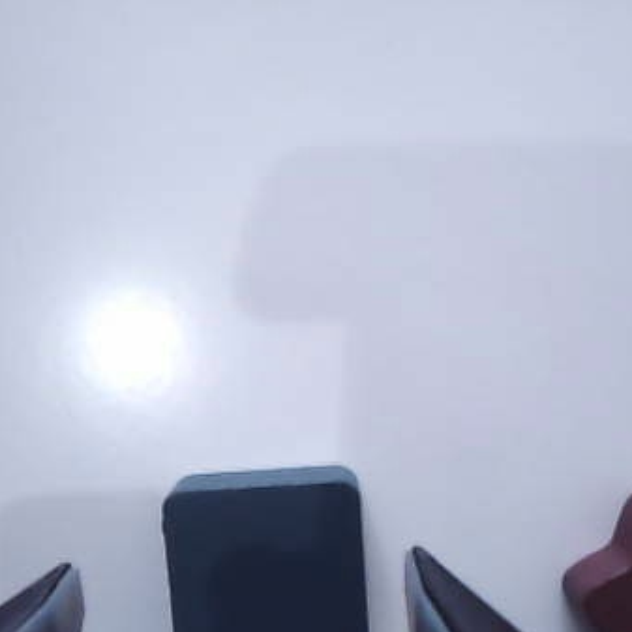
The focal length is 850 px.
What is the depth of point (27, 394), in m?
0.151
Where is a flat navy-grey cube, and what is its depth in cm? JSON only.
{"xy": [265, 572], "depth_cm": 13.6}
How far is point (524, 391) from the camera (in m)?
0.142
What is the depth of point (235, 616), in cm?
13.7
